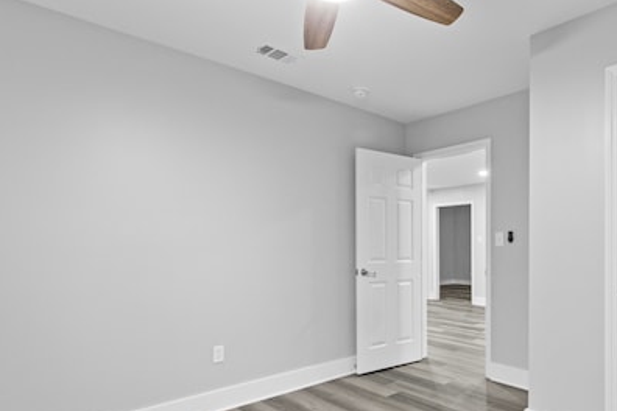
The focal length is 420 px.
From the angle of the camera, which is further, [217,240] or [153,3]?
[217,240]

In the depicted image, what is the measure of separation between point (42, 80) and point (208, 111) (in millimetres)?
923

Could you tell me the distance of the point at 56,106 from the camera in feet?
9.08

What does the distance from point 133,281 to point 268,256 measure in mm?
974

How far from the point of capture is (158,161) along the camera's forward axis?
10.00 ft

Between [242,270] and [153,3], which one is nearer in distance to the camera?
[153,3]

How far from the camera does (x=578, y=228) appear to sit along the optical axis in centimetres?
218

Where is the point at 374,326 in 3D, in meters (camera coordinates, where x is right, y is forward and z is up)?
(0.64, 3.79, -1.15)

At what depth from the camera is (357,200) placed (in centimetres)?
386

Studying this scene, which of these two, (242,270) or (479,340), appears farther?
(479,340)

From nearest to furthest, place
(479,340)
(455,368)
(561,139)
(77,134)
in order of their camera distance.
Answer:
1. (561,139)
2. (77,134)
3. (455,368)
4. (479,340)

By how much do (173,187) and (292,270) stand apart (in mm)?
1103

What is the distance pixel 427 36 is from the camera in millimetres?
2693

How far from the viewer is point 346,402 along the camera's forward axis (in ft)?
9.93

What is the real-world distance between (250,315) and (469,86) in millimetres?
2587

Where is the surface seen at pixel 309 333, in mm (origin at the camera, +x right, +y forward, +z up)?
(24, 3558, -1120)

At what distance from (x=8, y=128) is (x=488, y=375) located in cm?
379

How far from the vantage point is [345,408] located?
2900 millimetres

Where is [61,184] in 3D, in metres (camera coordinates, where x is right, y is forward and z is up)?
(-1.37, 2.72, 0.09)

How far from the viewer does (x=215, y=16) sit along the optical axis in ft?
8.87

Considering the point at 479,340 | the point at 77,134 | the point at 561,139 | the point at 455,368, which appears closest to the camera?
the point at 561,139

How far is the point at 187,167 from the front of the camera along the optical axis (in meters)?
3.15

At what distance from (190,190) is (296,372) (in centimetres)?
167
